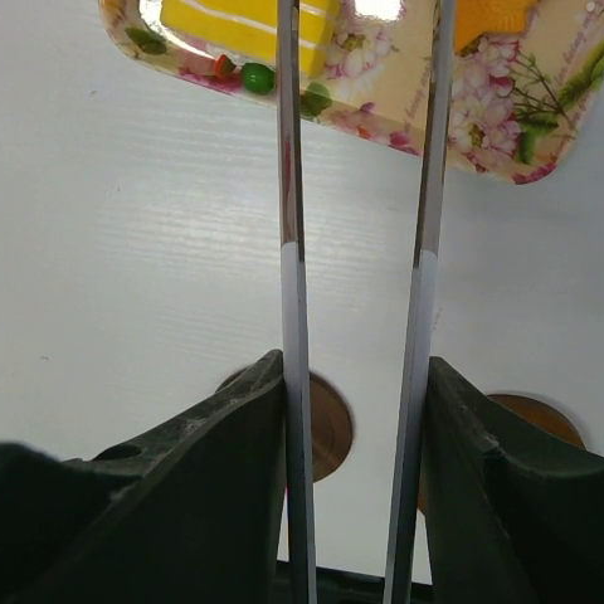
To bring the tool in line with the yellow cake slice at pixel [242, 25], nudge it left.
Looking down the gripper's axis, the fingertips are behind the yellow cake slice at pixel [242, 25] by 12.5cm.
